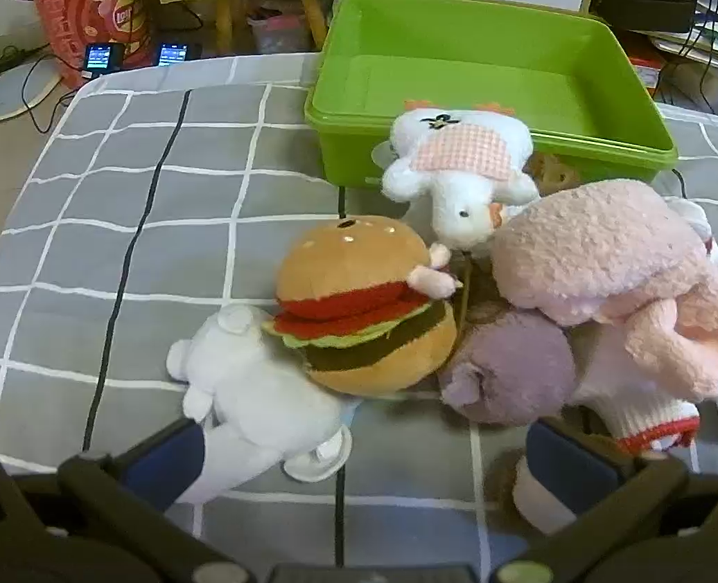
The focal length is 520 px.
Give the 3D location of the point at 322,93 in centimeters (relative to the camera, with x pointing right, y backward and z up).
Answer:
(-2.5, -32.9, 13.3)

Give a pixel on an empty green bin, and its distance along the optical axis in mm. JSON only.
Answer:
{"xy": [486, 63], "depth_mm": 446}

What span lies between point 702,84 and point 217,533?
1.183 meters

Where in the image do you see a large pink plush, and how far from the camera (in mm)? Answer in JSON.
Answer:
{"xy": [603, 250], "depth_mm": 183}

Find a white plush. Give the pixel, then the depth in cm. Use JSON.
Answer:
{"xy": [250, 381], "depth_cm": 21.6}

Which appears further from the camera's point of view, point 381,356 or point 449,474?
point 449,474

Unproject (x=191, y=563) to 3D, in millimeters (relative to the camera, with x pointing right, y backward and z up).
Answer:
(-23, -60, -37)

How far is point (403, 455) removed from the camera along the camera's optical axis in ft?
0.774

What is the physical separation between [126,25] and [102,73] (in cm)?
16.8

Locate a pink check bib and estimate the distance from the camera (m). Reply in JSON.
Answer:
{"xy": [458, 167], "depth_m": 0.237}

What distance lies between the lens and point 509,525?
0.217 metres

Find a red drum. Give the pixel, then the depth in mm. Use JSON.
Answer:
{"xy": [91, 1], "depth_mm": 810}

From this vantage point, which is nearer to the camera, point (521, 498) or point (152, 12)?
point (521, 498)

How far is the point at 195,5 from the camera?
3.415 ft

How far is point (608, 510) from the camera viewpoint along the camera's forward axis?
0.231 ft

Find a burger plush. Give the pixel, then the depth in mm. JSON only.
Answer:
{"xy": [368, 305], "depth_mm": 186}

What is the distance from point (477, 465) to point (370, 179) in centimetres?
19.9

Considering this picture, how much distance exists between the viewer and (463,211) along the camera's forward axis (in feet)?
0.746

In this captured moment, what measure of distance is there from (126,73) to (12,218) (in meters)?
0.203

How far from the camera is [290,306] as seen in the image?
0.196 meters

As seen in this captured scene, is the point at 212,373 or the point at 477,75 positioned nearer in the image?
the point at 212,373

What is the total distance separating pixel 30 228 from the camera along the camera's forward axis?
1.077 ft

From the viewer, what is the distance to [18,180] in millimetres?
842
